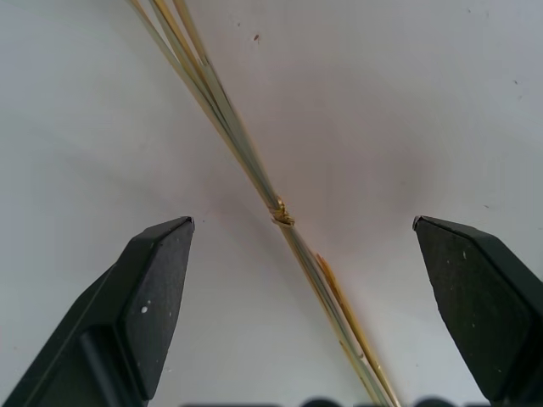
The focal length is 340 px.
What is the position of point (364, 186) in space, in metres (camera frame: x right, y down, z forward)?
(0.032, -0.006, 0.115)

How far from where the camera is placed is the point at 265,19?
10.6cm

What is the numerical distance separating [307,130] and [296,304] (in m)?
0.060

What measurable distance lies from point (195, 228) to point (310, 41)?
0.239 ft

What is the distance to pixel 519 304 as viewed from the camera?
0.203ft

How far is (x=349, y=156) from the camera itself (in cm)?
11.4

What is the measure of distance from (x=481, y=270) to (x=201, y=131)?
8.6cm

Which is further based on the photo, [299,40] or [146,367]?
[299,40]

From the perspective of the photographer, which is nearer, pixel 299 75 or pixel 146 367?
pixel 146 367

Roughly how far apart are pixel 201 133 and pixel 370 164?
0.058 m

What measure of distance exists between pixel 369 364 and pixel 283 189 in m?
0.073

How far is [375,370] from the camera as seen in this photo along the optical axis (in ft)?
0.405

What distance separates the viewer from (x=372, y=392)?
12.5cm

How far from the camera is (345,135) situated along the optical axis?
0.113 meters

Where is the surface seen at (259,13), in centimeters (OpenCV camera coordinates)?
(-0.4, -6.2, 10.6)

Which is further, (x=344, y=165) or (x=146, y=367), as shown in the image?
(x=344, y=165)

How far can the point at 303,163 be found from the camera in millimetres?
111

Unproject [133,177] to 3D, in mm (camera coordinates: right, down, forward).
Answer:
(-45, -9, 108)

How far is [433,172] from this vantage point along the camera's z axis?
0.117 meters

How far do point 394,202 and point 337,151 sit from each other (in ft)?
0.089

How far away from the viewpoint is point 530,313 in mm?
60
